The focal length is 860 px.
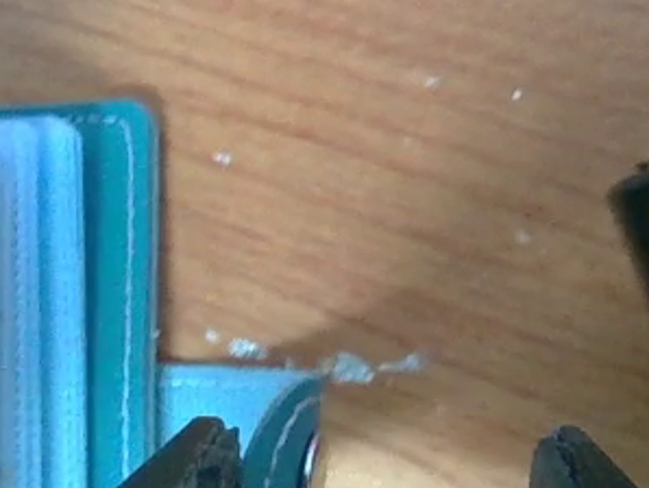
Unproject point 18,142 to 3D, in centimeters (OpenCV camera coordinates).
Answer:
(-4.5, -1.5, 12.8)

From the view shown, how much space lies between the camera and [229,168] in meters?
0.133

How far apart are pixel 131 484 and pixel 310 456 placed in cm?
5.0

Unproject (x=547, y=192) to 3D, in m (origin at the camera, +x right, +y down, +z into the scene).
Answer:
(0.032, -0.007, 0.122)

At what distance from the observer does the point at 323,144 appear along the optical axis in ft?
0.425

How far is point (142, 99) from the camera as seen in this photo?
136mm

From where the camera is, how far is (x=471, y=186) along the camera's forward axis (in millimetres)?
125

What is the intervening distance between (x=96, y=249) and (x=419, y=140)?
52 mm

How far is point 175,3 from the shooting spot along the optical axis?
5.30 inches

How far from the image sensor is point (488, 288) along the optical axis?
0.125 m

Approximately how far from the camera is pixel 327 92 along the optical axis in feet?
0.424

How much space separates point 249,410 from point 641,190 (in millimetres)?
70

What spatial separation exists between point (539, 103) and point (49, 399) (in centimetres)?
8.4

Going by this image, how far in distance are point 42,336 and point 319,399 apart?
0.042 meters

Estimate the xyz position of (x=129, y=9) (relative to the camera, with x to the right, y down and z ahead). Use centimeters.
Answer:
(-3.1, -3.8, 13.6)

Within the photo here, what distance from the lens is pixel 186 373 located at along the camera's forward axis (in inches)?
5.32

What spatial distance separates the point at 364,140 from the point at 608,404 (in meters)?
0.052

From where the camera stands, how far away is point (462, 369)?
0.412ft
